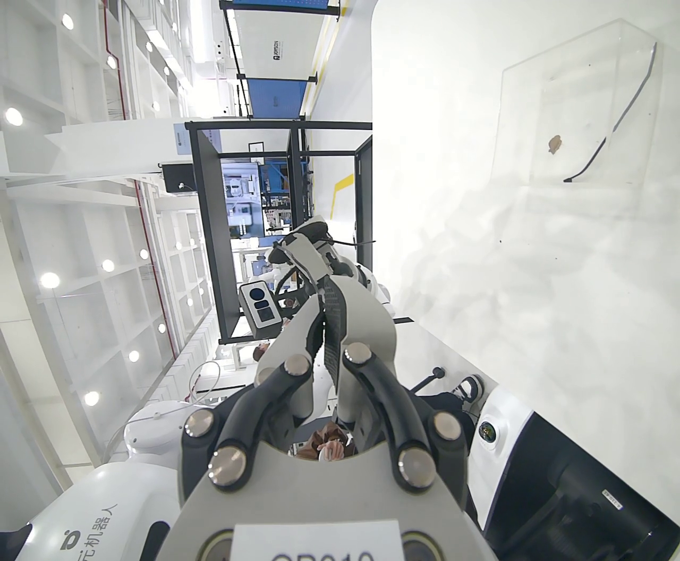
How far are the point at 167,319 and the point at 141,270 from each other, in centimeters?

92.4 centimeters.

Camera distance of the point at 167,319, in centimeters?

439.1 centimeters.

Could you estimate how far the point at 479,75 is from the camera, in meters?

0.267 meters.

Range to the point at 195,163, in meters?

0.812 meters.

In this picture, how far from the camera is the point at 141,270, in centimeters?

413.8 centimeters.

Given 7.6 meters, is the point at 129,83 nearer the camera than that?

Yes.

